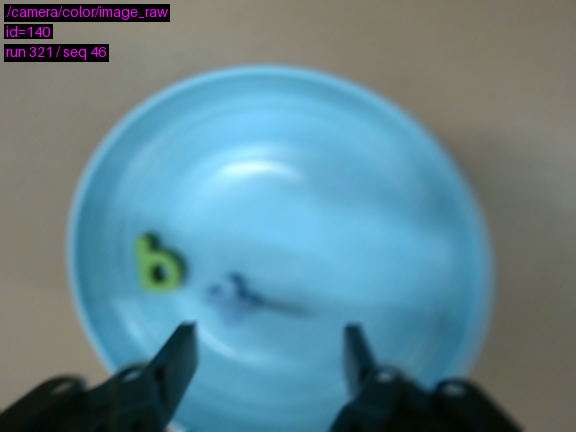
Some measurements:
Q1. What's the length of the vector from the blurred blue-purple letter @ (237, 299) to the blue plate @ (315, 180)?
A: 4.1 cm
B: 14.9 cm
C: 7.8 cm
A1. C

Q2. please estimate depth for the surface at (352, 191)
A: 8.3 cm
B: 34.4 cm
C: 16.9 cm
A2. C

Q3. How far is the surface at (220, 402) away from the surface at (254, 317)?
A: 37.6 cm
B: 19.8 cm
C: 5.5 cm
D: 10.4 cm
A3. C

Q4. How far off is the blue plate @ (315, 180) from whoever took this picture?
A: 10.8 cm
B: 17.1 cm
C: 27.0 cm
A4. B

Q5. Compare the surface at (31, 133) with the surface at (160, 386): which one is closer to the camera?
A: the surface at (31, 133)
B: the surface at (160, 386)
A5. B

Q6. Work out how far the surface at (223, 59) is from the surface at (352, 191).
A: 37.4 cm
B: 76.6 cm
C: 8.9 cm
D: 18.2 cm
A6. C

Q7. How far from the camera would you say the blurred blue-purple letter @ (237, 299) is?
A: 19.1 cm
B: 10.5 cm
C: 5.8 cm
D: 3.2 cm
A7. A

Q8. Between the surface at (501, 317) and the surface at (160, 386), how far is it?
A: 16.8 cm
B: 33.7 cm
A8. A

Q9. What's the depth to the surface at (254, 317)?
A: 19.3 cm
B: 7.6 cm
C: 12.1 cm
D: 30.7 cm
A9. A

